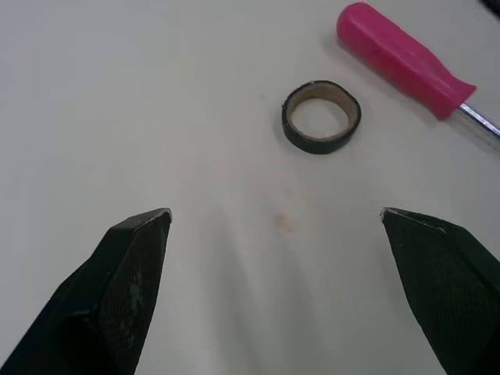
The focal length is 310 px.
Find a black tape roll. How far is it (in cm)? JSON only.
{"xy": [325, 90], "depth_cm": 17.9}
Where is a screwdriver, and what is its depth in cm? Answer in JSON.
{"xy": [367, 31], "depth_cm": 17.2}
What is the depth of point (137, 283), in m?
0.070
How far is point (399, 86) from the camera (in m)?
0.183
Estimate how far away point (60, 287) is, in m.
0.059
